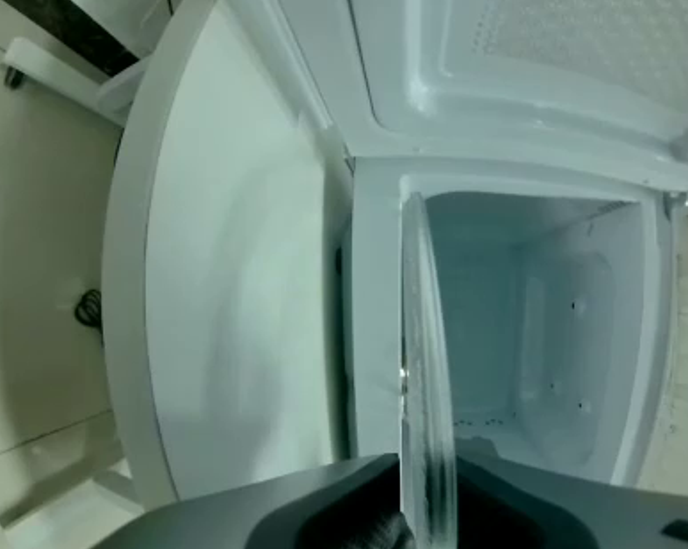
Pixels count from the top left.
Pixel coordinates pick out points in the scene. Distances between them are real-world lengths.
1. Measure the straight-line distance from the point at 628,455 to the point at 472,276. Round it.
I get 0.30 m.
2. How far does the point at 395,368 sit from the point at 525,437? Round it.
0.28 m or so.
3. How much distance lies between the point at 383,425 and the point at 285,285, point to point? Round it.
The distance is about 0.10 m.
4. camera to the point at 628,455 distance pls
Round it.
It's roughly 0.10 m from the lens.
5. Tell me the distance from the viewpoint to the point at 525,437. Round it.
I'd estimate 0.25 m.
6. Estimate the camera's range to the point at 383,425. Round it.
Depth: 0.14 m.
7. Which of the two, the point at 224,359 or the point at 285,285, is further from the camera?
The point at 285,285 is the farther one.
